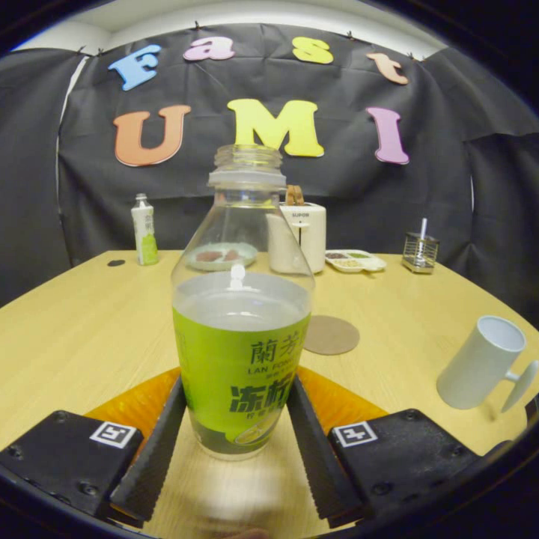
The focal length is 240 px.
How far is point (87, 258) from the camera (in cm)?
81.5
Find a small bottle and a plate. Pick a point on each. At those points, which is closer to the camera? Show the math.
Small bottle: at (147, 255), depth ~ 58.9 cm
Plate: at (244, 249), depth ~ 8.5 cm
Depths: 8.5 < 58.9
Closer: plate
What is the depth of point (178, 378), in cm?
12.2
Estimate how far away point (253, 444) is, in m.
0.107
